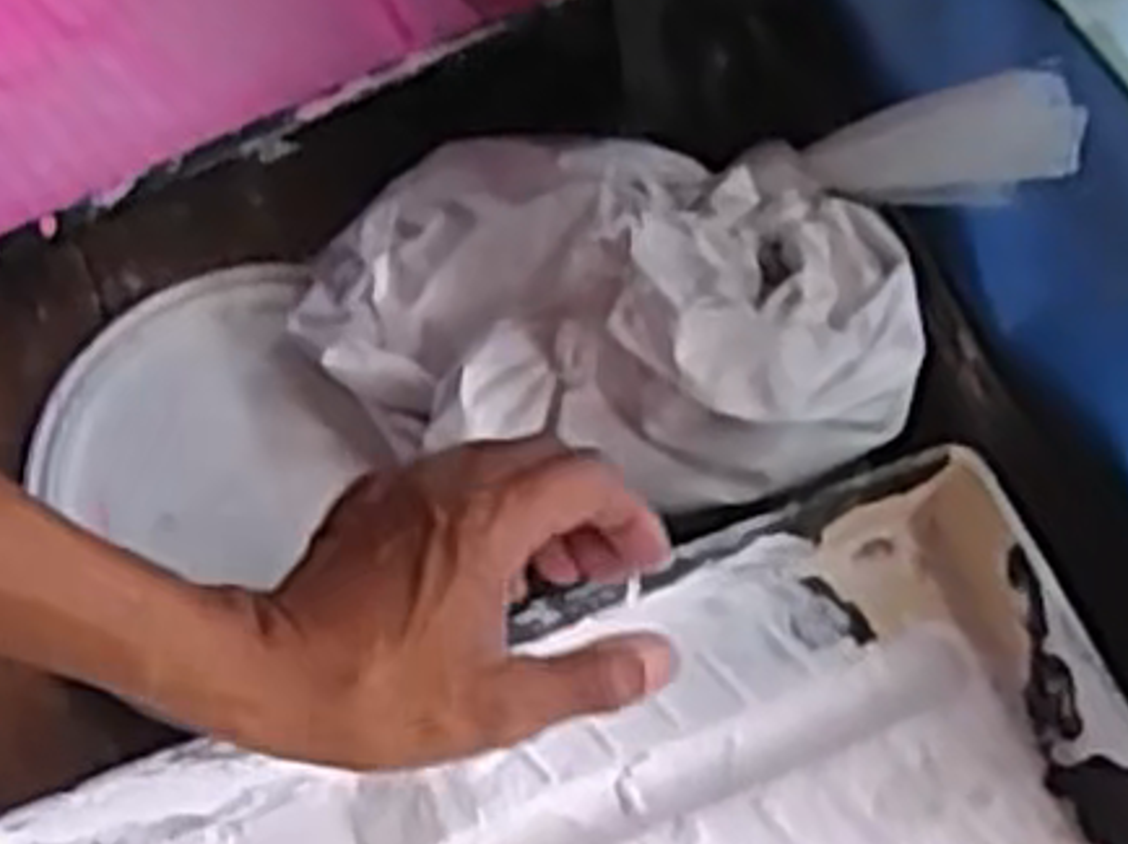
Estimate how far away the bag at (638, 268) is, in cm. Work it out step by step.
Edges: (309, 268), (1074, 170)
Real size ≈ 26.4 cm
Size in the image = √((1074 − 309)² + (268 − 170)²) = 771 px
Focal length ≈ 1810 px
Depth = focal length × real size ÷ size in the image = 1810 × 26.4 ÷ 771 = 62.0 cm
